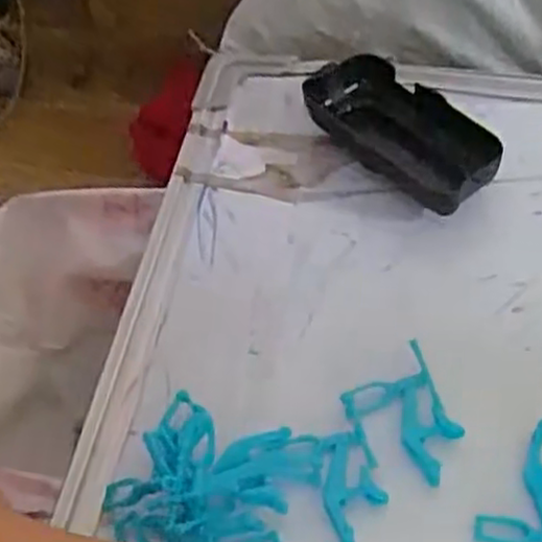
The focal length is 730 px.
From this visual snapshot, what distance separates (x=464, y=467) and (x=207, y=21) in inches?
44.14

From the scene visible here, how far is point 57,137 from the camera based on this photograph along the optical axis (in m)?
1.42

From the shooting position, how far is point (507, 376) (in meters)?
0.32

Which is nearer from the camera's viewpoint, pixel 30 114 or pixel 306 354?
pixel 306 354

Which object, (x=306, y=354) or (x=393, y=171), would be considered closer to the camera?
(x=306, y=354)

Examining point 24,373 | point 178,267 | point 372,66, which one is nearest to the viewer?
point 178,267

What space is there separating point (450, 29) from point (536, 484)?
0.49 m

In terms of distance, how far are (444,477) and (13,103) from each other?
128.7 centimetres

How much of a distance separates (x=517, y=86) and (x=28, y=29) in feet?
3.65

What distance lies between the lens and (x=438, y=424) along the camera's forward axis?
29.4cm

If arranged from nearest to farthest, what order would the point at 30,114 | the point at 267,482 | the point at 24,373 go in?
the point at 267,482 → the point at 24,373 → the point at 30,114

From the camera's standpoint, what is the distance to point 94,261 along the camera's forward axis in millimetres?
653

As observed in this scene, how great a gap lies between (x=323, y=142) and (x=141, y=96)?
36.59 inches

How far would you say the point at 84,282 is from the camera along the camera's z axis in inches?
26.21

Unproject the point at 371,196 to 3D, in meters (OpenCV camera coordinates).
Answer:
(0.054, -0.038, 0.395)

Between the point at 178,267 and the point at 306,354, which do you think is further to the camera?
the point at 178,267

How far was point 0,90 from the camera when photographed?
1413mm

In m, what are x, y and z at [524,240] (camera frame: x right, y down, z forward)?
(0.128, -0.016, 0.363)

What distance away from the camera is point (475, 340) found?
329 mm

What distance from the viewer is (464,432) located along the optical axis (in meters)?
0.29

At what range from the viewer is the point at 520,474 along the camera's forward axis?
0.28 m

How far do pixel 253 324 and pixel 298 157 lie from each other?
0.12 m

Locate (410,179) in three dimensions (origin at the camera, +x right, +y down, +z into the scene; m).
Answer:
(0.074, -0.047, 0.390)
